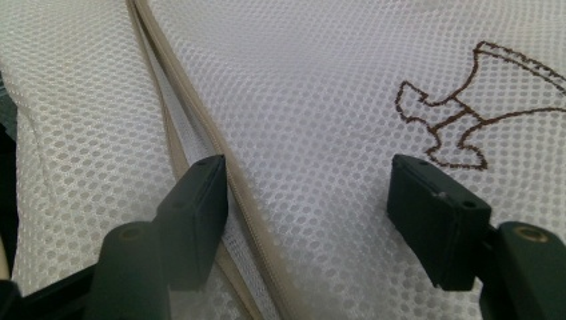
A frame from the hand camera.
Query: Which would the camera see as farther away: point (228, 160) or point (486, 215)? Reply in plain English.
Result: Point (228, 160) is the farther one.
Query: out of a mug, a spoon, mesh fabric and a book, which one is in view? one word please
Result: fabric
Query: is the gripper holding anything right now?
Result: no, the jaws are open and don't seem to be gripping anything.
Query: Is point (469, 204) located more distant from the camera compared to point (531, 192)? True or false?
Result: false
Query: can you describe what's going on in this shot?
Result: two dark gripper fingers are spread apart over white mesh fabric that fills most of the view. a tan zipper or trim strip runs down the left part of the fabric, and there's a brown stitched outline on the right.
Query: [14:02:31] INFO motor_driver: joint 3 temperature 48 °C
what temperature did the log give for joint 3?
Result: the log gave 48 °C for joint 3.
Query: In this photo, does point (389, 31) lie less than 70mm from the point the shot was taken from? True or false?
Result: false
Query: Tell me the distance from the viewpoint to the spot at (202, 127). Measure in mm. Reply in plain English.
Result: Depth: 106mm.
